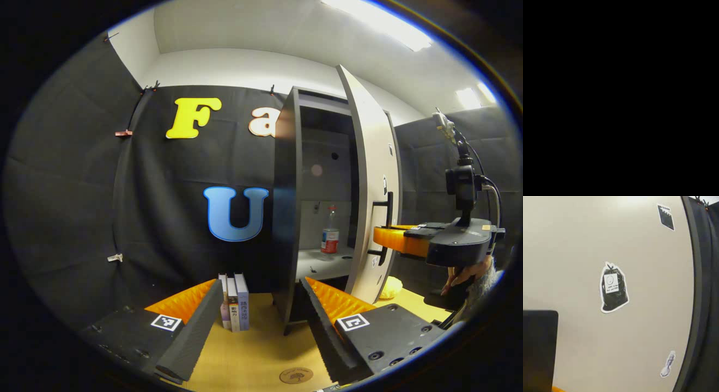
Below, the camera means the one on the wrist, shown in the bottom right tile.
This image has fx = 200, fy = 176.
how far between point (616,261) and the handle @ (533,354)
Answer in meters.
0.136
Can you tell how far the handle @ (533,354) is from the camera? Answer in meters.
0.105
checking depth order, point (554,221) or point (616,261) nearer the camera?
point (554,221)
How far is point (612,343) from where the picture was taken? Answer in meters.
0.203
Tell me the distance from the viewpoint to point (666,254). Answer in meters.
0.265
